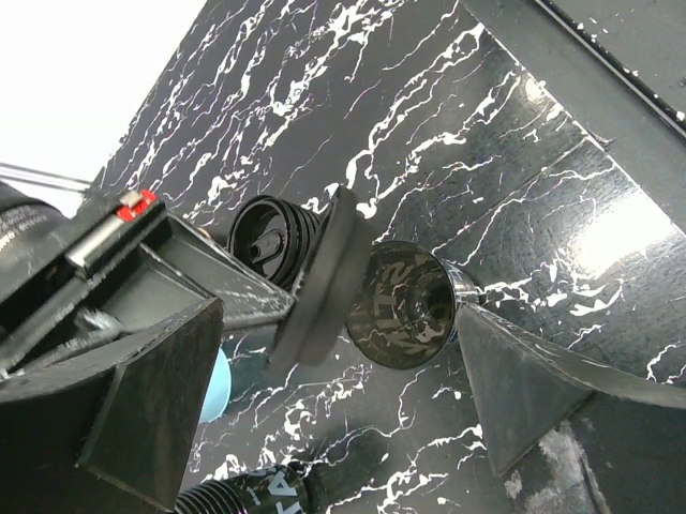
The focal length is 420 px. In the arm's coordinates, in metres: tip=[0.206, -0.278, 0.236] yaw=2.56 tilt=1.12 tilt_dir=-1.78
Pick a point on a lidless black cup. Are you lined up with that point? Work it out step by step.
Lidless black cup: pixel (401, 321)
Spot straight below the gripper: (339, 315)
Gap right in the image ~ -0.088 m (measured parallel to the ground, though from here the point appears right of the landing spot)
Gap up in the image ~ -0.004 m
Image right, in the arm's axes = (cos(yaw), sin(yaw)) = (cos(2.56), sin(2.56)) = (-0.836, 0.549)
Image up, in the arm's axes = (-sin(yaw), cos(yaw)) = (-0.549, -0.836)
Move = gap right * image right + gap up * image up = -0.088 * (-0.836, 0.549) + (-0.004) * (-0.549, -0.836) = (0.076, -0.045) m
Goal = tip + move = (0.206, -0.278) + (0.076, -0.045) = (0.282, -0.323) m
Distance to move = sqrt(0.076**2 + (-0.045)**2) = 0.088 m
Lined up (within 0.02 m)? 0.088 >= 0.02, so no
